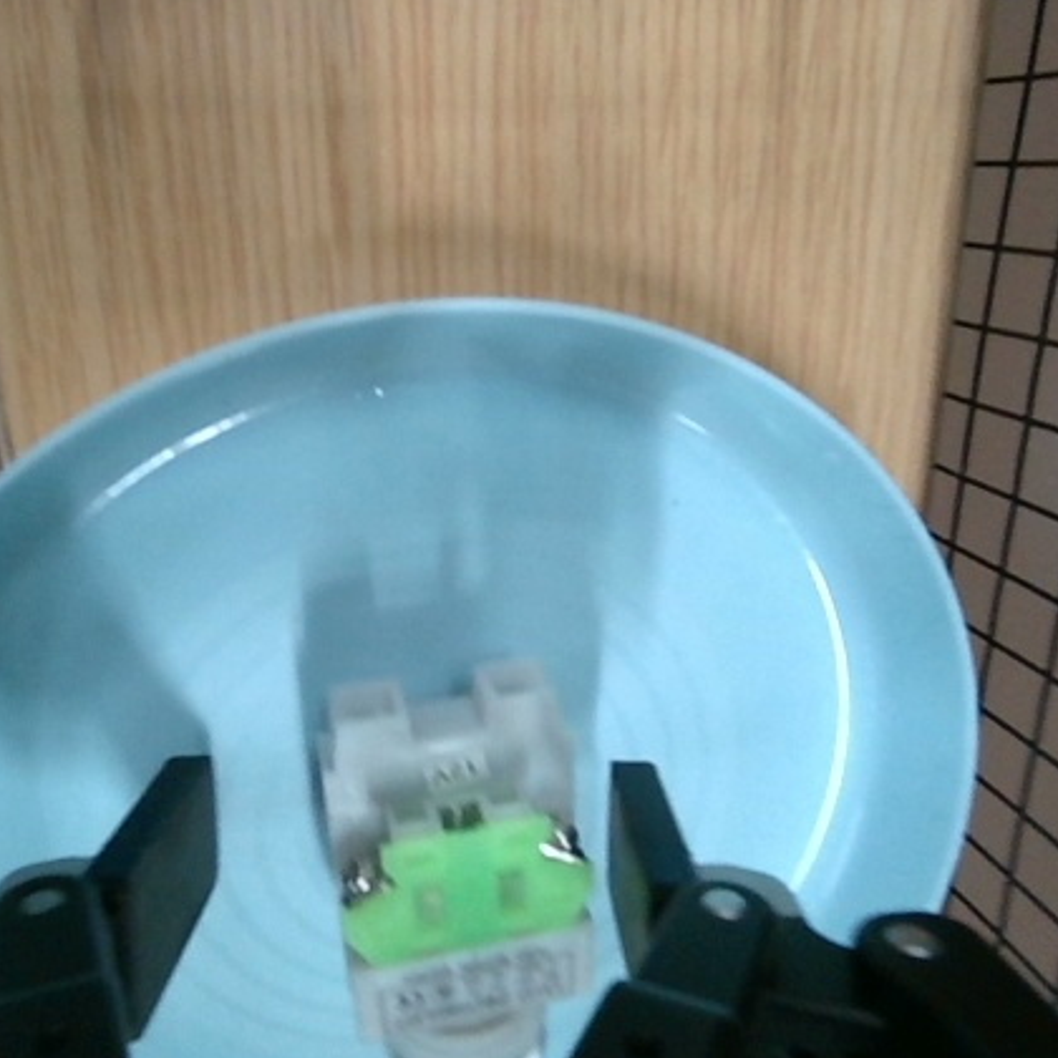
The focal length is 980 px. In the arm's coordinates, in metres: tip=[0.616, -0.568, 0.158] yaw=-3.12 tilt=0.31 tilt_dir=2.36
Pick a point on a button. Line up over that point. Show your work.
Button: pixel (449, 865)
Spot straight below the gripper: (410, 838)
Offset right in the image ~ 0.003 m
Offset up in the image ~ 0.009 m (as if seen from straight overhead; perspective puts the point's pixel below the landing spot)
Image right, in the arm's axes = (cos(yaw), sin(yaw)) = (cos(-3.12), sin(-3.12)) = (-1.000, -0.022)
Image up, in the arm's axes = (-sin(yaw), cos(yaw)) = (0.022, -1.000)
Move = offset right * image right + offset up * image up = 0.003 * (-1.000, -0.022) + 0.009 * (0.022, -1.000) = (-0.003, -0.009) m
Target = tip + move = (0.616, -0.568) + (-0.003, -0.009) = (0.613, -0.577) m
Length of the move = sqrt((-0.003)**2 + (-0.009)**2) = 0.009 m
Already lined up (within 0.02 m)? 0.009 < 0.02, so yes
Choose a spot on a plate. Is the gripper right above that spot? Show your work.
Plate: pixel (792, 610)
Spot straight below the gripper: (410, 838)
Offset right in the image ~ 0.068 m
Offset up in the image ~ 0.034 m
Image right, in the arm's axes = (cos(yaw), sin(yaw)) = (cos(-3.12), sin(-3.12)) = (-1.000, -0.022)
Image up, in the arm's axes = (-sin(yaw), cos(yaw)) = (0.022, -1.000)
Move = offset right * image right + offset up * image up = 0.068 * (-1.000, -0.022) + 0.034 * (0.022, -1.000) = (-0.067, -0.035) m
Target = tip + move = (0.616, -0.568) + (-0.067, -0.035) = (0.549, -0.603) m
Length of the move = sqrt((-0.067)**2 + (-0.035)**2) = 0.076 m
Lined up (within 0.02 m)? 0.076 >= 0.02, so no
